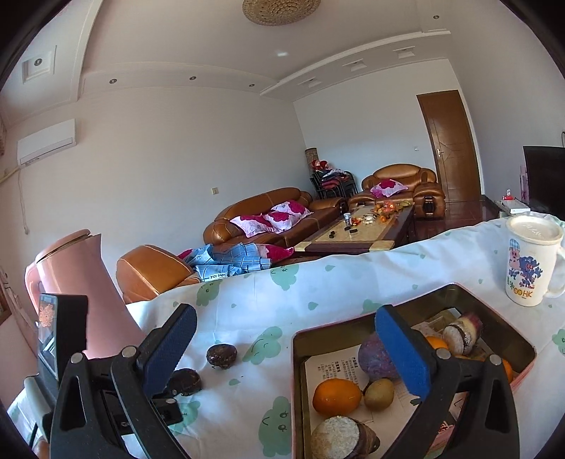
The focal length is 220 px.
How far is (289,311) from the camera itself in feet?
0.958

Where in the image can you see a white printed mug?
[529,260]

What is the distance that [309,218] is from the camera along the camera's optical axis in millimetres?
2894

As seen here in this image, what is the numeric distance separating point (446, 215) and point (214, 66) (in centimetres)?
411.1

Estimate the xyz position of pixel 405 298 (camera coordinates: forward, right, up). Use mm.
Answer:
(245, 157, -71)

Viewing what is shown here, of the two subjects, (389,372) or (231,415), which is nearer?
(389,372)

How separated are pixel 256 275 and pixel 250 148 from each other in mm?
3419

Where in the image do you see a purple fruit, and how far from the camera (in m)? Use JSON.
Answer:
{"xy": [374, 357], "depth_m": 0.152}

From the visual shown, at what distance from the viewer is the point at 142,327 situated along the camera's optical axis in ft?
1.097

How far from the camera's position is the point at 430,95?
261.3 cm

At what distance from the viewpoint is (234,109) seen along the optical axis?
304.9 cm

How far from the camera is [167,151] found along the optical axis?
89.65 inches

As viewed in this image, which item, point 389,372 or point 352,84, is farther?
point 352,84

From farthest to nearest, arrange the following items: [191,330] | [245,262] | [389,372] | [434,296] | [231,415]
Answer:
1. [245,262]
2. [434,296]
3. [231,415]
4. [389,372]
5. [191,330]

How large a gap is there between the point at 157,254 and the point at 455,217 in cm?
366.5

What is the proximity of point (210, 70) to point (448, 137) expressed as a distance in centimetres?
411.5

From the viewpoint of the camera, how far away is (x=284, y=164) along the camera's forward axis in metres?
3.878

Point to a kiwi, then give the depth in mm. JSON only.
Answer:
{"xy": [379, 394], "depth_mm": 131}

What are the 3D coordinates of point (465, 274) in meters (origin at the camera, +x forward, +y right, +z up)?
(0.227, 0.257, -0.044)

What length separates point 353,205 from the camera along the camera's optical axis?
330.6 cm
